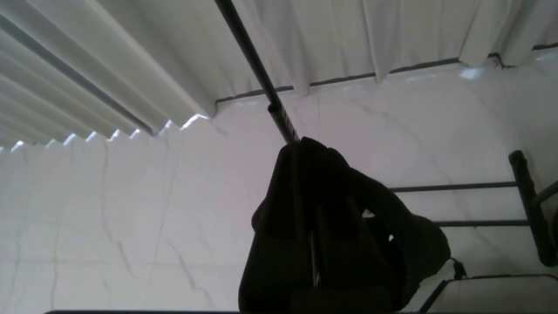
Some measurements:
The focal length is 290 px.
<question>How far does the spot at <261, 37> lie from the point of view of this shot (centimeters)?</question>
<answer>127.6</answer>
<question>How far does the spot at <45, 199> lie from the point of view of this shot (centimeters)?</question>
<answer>176.0</answer>
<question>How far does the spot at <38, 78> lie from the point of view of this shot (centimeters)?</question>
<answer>136.2</answer>
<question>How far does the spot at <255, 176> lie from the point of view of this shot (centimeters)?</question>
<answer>139.5</answer>
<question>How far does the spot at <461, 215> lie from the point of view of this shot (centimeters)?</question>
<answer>105.5</answer>
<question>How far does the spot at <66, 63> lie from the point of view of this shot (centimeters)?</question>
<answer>122.3</answer>
